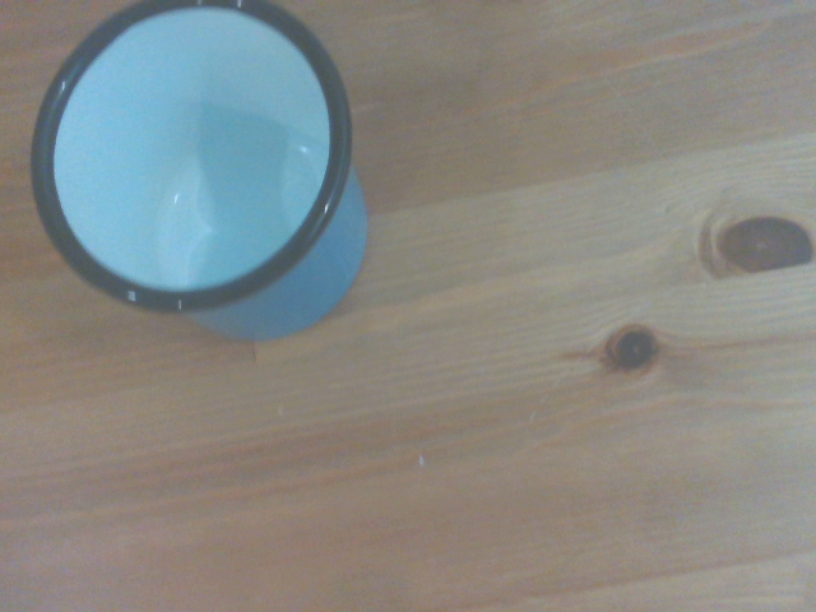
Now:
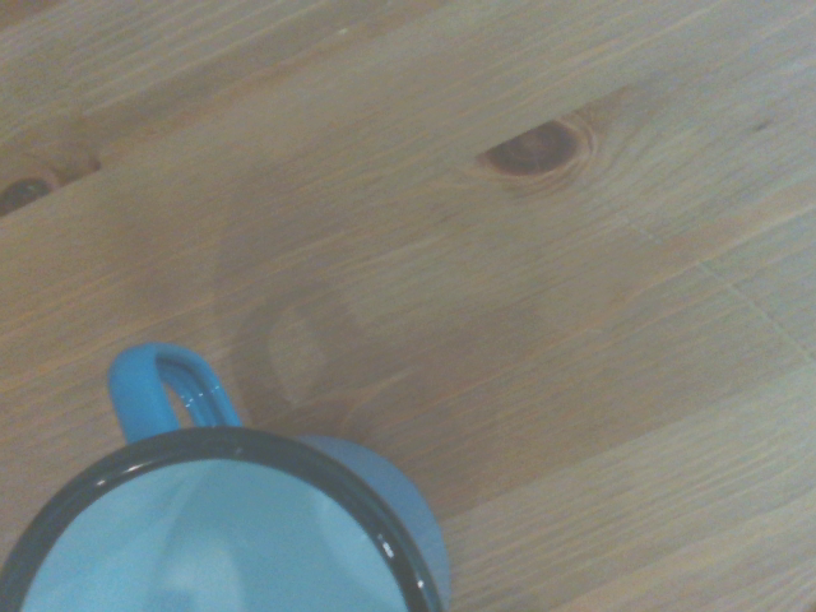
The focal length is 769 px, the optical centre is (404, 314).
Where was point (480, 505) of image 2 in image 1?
[396, 216]
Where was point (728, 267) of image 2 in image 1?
[618, 89]
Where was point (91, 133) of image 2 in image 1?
out of view
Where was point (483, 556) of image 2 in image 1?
[389, 251]
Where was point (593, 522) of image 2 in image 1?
[474, 243]
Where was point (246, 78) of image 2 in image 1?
out of view
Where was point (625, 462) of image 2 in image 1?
[508, 207]
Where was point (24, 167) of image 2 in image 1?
out of view
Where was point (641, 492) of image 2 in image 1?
[514, 229]
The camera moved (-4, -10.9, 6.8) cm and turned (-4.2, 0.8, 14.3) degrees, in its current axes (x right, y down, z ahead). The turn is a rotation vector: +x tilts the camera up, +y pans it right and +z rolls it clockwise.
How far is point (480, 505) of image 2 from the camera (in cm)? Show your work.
Same point in image 1: (396, 216)
Lens distortion: small
Without the rotation = (396, 216) rotated by (4.2, -0.8, -14.3) degrees = (354, 165)
Parallax in y = 165 - 505 = -340 px
Pixels from centre = 165 - 314 = -149 px
Depth = (focal length · move down - pixels from centre · move ahead) / parallax = (769 · (-10.9) - (-149) · 6.8) / (-340) = (-8382.1 - (-1013.2)) / (-340) = -7368.9 / (-340) = 21.7 cm
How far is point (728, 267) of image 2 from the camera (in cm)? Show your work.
Same point in image 1: (618, 89)
Lens distortion: small
Without the rotation = (618, 89) rotated by (4.2, -0.8, -14.3) degrees = (542, -18)
Parallax in y = -18 - 267 = -285 px
Pixels from centre = -18 - 314 = -332 px
Depth = (focal length · move down - pixels from centre · move ahead) / parallax = (769 · (-10.9) - (-332) · 6.8) / (-285) = (-8382.1 - (-2257.6)) / (-285) = -6124.5 / (-285) = 21.5 cm
